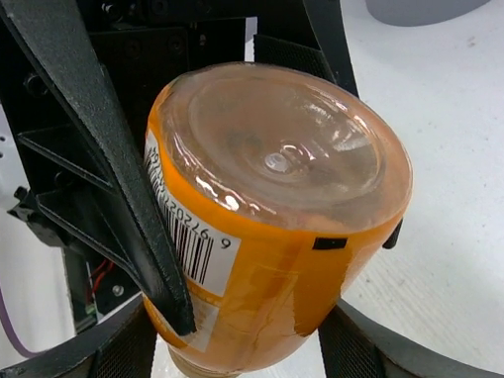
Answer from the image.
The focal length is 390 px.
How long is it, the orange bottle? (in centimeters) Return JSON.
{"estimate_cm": 8.0}
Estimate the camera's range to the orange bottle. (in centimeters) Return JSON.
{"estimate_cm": 8.1}
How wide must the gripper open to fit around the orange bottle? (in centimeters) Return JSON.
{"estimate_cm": 4.9}
